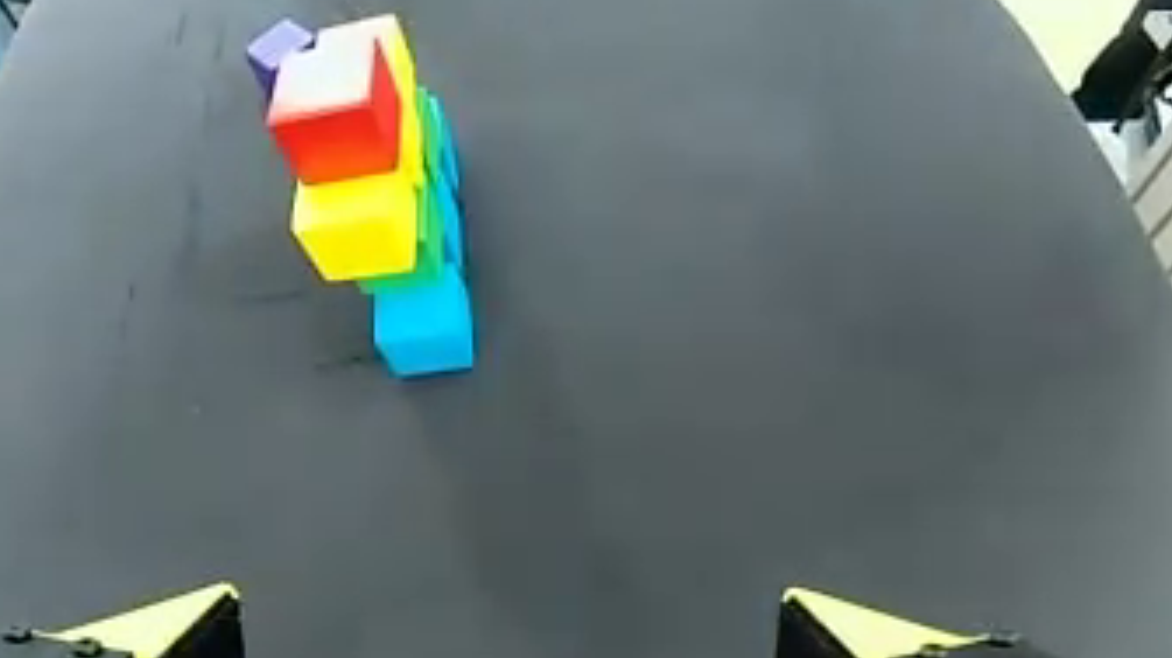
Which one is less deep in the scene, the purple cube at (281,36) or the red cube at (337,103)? the red cube
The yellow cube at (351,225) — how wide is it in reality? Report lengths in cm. 3.6 centimeters
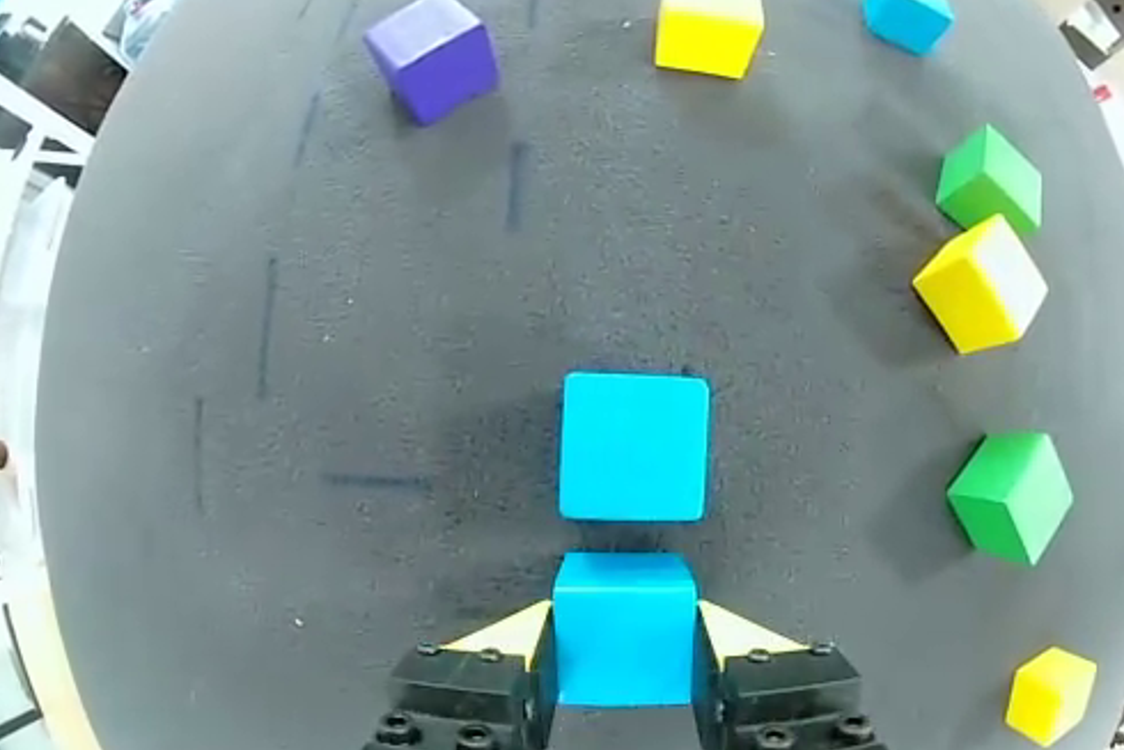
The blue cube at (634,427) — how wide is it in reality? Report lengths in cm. 3.0 centimeters
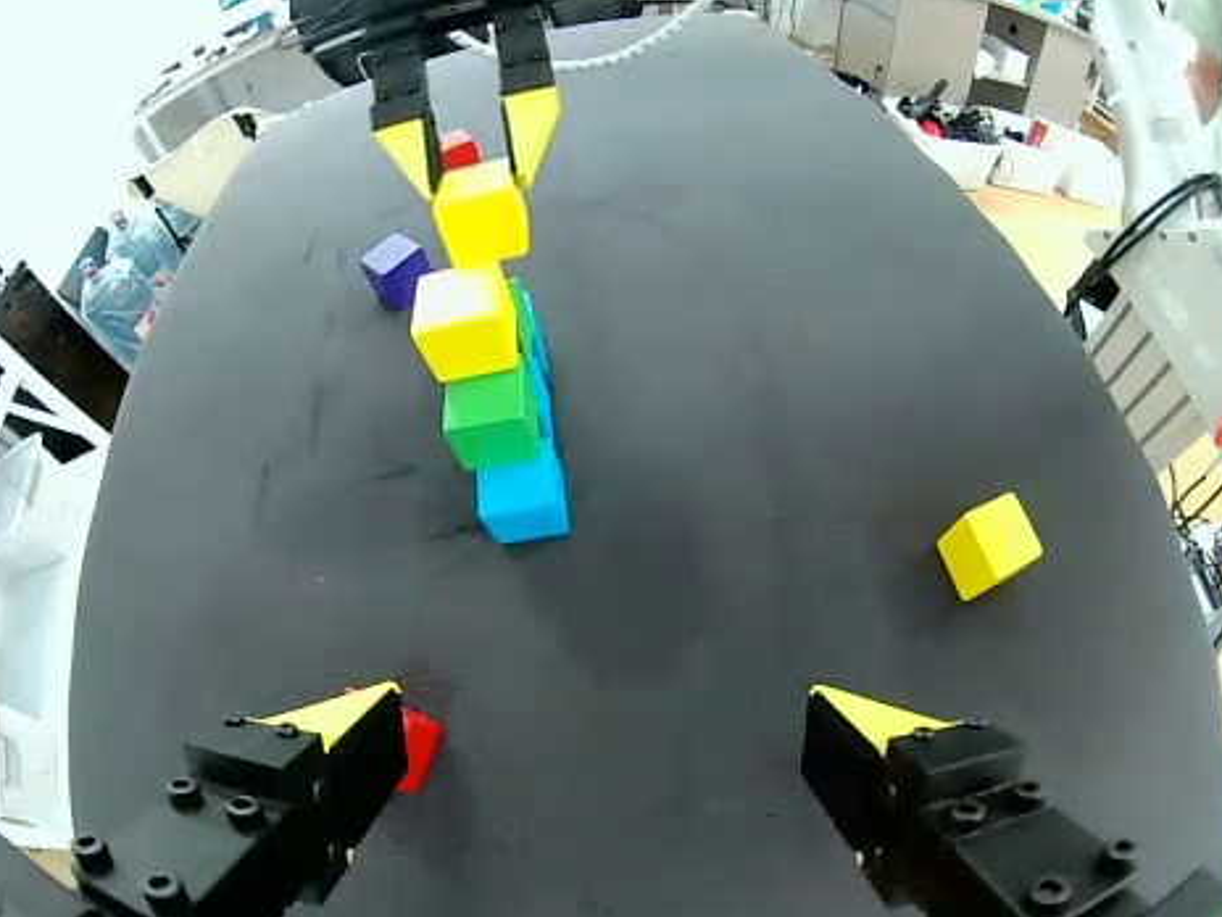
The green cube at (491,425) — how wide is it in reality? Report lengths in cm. 3.3 centimeters
